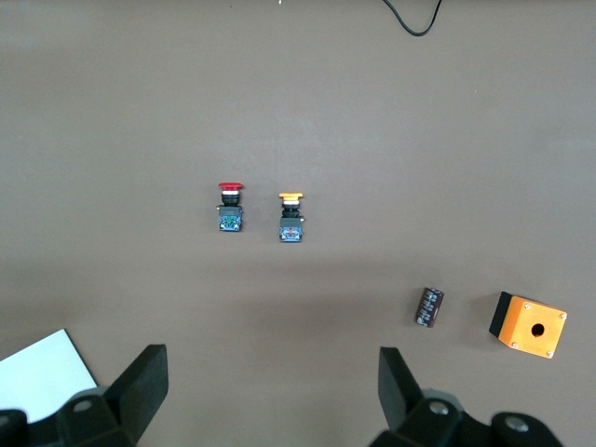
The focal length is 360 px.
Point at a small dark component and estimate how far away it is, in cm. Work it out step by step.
Position in the image: (431, 300)
Edges: (422, 325), (435, 289)
Size in the image = √((435 - 422)² + (325 - 289)²) = 38 px
Real size ≈ 6.4 cm
Distance from the camera = focal length × real size / size in the image = 360 × 6.4 / 38 = 60.6 cm
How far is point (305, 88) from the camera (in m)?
0.59
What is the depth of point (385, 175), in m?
0.60
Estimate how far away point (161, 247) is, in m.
0.62
